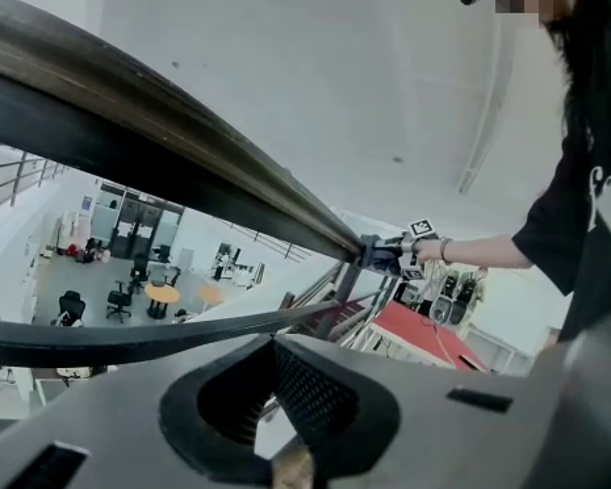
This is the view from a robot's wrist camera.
> Given the surface at (x=376, y=91) and the surface at (x=291, y=230), return the one farther from the camera. Use a full sentence.
Between the surface at (x=376, y=91) and the surface at (x=291, y=230), the one lying at greater depth is the surface at (x=376, y=91).
> What's the distance from my viewpoint to the surface at (x=238, y=138) (m)? Use a full sentence.
Seen from the camera, the surface at (x=238, y=138) lies at a depth of 0.16 m.
> Using depth, how far is the surface at (x=93, y=238) from the surface at (x=398, y=82) (m)? Use a full sentence.
The real-world distance between the surface at (x=93, y=238) and the surface at (x=398, y=82) is approximately 9.22 m.
> In this picture, how far from the camera is the surface at (x=153, y=292) (m)? Use a full sentence.
Seen from the camera, the surface at (x=153, y=292) lies at a depth of 4.34 m.
> The surface at (x=291, y=230) to the surface at (x=238, y=138), how far (m)? Use a full sentence.
The direct distance between the surface at (x=291, y=230) and the surface at (x=238, y=138) works out to 0.17 m.
> Which is the closer of the two, the surface at (x=348, y=242) or the surface at (x=93, y=238)? Use a full sentence.
Comparing how far the surface at (x=348, y=242) and the surface at (x=93, y=238) are from the camera, the nearer is the surface at (x=348, y=242).
